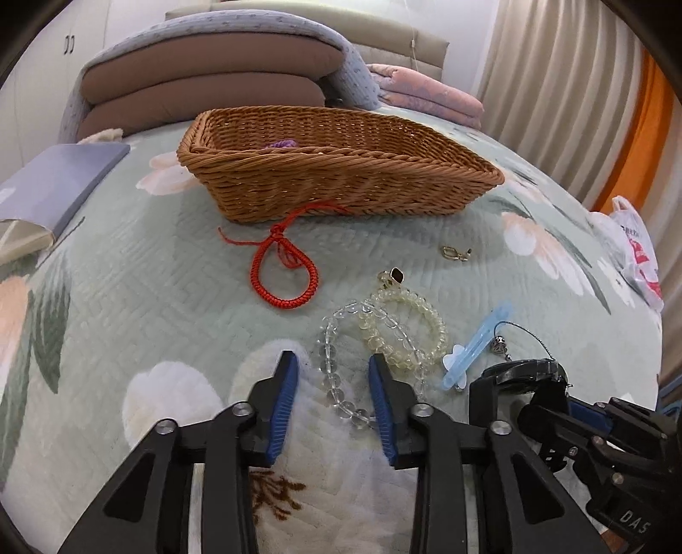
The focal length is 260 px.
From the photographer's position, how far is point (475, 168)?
0.240m

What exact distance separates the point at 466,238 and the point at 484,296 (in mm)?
77

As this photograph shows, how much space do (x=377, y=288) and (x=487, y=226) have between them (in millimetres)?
188

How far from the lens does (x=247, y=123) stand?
24.3 cm

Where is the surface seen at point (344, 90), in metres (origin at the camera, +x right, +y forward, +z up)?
(0.023, 0.566, 0.552)

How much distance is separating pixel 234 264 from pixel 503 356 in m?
0.181

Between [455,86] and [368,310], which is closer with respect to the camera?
[368,310]

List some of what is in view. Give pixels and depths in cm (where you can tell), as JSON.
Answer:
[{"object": "wicker basket", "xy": [341, 178], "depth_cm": 16.1}, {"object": "gold earring", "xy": [453, 252], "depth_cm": 20.7}, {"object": "blue hair clip", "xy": [472, 349], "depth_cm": 13.4}, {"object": "blue quilt", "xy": [213, 85], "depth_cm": 39.0}, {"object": "grey-blue booklet", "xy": [60, 187]}, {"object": "pink blanket", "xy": [426, 93], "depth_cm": 96.6}]

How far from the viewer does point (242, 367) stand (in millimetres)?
115

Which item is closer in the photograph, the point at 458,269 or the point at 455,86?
the point at 458,269

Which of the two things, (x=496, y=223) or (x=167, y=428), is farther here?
(x=496, y=223)

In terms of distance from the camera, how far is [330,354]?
0.127 m

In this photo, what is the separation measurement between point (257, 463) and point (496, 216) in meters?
0.350

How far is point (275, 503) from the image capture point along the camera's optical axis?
3.01 inches

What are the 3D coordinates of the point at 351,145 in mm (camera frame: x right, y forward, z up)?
(19, 298, 187)

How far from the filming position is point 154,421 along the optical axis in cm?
8.7

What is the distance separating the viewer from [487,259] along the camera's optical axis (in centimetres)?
21.0

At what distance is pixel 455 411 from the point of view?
115 mm
